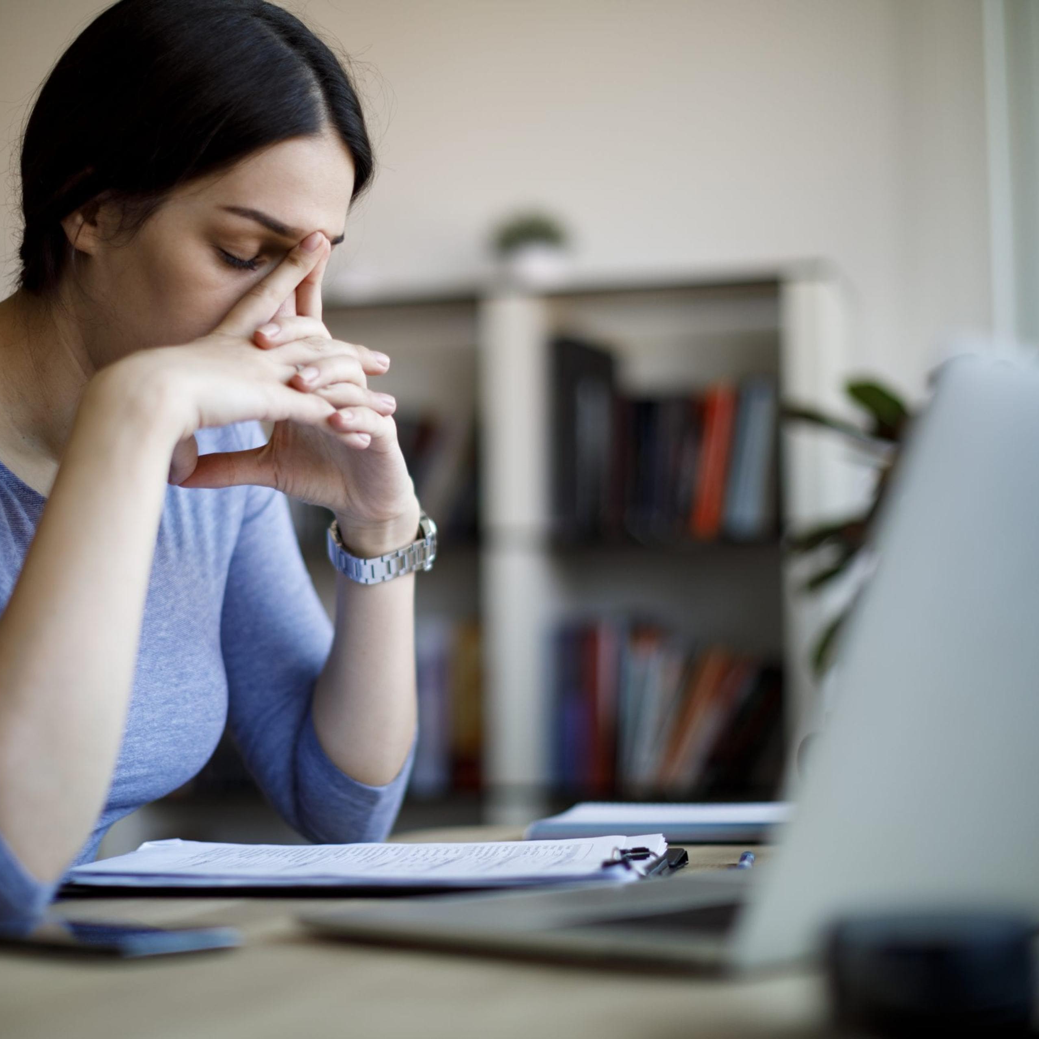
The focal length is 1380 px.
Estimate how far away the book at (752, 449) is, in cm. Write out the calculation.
Endpoints: (753, 379), (747, 541)
Real span ≈ 30.4 cm
Apparent span = √((753 - 747)² + (541 - 379)²) = 162 px
Distance = focal length · real span / apparent span = 1380 · 30.4 / 162 = 259.0 cm
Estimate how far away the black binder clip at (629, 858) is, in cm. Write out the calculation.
Endpoints: (601, 865), (688, 862)
Real span ≈ 5.2 cm
Apparent span = √((688 - 601)² + (865 - 862)²) = 87 px
Distance = focal length · real span / apparent span = 1380 · 5.2 / 87 = 82.5 cm
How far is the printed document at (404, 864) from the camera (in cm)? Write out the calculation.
Endpoints: (76, 868), (661, 860)
Real span ≈ 34.6 cm
Apparent span = √((661 - 76)² + (868 - 860)²) = 585 px
Distance = focal length · real span / apparent span = 1380 · 34.6 / 585 = 81.6 cm
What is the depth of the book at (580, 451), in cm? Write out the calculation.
Endpoints: (581, 339), (584, 541)
Real span ≈ 38.8 cm
Apparent span = √((584 - 581)² + (541 - 339)²) = 202 px
Distance = focal length · real span / apparent span = 1380 · 38.8 / 202 = 265.1 cm
